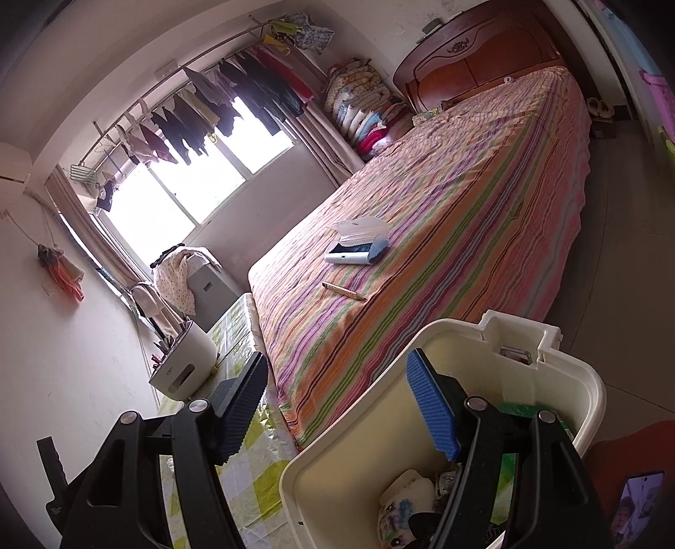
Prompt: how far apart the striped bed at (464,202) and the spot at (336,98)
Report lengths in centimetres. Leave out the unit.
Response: 260.2

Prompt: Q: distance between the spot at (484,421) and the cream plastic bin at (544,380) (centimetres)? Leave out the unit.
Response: 13.0

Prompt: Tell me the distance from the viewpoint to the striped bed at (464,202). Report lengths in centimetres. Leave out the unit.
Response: 37.3

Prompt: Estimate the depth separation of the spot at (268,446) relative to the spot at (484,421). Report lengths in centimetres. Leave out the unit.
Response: 18.2

